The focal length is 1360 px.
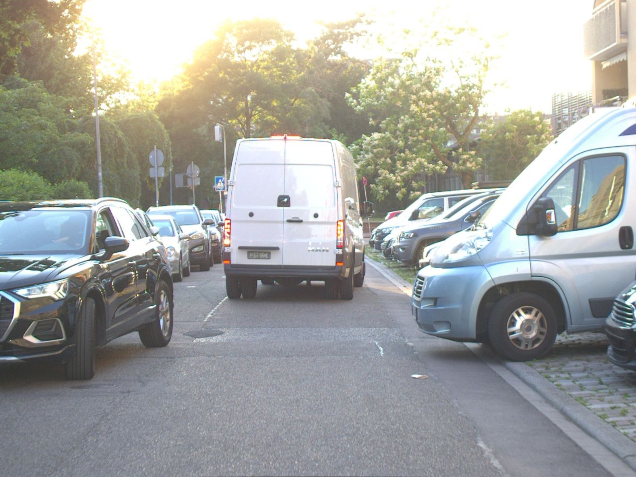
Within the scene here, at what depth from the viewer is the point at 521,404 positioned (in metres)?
10.3

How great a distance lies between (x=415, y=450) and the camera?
8.26 metres

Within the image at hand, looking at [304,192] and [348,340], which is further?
[304,192]

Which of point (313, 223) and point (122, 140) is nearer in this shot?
point (313, 223)

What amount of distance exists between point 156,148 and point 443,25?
2463 cm

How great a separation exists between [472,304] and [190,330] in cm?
460

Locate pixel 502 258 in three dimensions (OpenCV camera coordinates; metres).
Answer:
(1.76, 0.19, 13.05)

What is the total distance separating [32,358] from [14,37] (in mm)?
16794

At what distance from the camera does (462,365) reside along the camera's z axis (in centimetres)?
1282

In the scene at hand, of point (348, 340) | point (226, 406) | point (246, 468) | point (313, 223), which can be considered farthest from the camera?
point (313, 223)

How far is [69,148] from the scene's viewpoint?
53.8m

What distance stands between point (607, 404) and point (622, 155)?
358 cm

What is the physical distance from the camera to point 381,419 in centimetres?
954

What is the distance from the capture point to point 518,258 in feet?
42.8

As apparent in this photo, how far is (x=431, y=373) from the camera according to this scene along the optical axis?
39.8ft

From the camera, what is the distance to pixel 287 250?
20.9 metres

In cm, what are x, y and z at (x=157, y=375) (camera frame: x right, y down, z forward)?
(-140, 119, 1185)

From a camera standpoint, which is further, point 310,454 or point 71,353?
point 71,353

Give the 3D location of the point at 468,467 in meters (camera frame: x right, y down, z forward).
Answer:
(0.86, 1.29, 7.74)

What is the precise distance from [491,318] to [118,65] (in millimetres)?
67253

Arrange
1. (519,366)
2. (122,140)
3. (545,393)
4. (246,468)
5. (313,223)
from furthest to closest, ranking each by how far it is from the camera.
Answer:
1. (122,140)
2. (313,223)
3. (519,366)
4. (545,393)
5. (246,468)

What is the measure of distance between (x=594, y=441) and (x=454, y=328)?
15.1 feet

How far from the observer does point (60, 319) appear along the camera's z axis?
1120 cm
